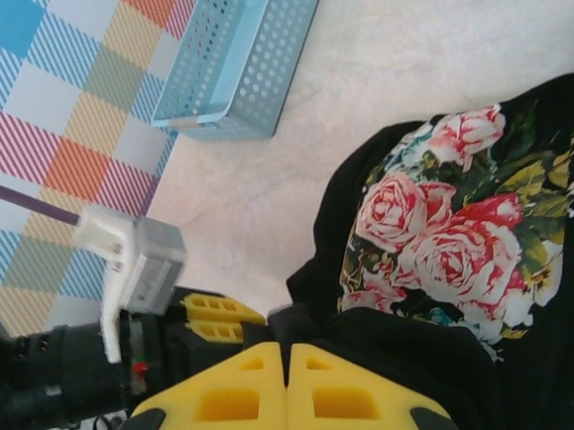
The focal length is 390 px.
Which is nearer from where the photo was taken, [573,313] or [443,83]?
[573,313]

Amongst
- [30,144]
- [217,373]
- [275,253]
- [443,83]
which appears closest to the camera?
[217,373]

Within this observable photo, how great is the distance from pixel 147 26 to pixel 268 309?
57.7cm

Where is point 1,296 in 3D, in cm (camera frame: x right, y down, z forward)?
(-46.4, 13.3, 61.7)

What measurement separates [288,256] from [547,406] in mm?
265

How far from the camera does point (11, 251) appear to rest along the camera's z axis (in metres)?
0.617

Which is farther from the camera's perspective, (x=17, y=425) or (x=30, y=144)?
(x=30, y=144)

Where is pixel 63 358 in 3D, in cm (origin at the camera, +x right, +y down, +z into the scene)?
(-12.8, 8.2, 21.8)

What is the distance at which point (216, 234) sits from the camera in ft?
1.767

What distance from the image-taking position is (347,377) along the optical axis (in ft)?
0.237

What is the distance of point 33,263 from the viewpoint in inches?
25.22

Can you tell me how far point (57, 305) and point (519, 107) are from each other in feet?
2.425

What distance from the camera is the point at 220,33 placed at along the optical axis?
66.0 centimetres

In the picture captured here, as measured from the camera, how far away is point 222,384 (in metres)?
0.071

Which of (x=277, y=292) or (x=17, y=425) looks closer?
(x=17, y=425)

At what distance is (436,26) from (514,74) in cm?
10.8

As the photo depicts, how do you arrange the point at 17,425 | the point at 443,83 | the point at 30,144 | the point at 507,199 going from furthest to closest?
the point at 30,144 → the point at 443,83 → the point at 507,199 → the point at 17,425

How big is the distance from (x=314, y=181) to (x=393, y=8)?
21.6 centimetres

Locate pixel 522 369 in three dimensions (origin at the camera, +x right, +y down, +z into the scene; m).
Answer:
(0.143, 0.093, 0.235)

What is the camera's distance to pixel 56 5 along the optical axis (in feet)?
1.991

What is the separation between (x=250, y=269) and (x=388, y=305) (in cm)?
21.0

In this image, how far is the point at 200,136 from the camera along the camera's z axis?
60.9 cm

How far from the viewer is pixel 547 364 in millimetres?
226
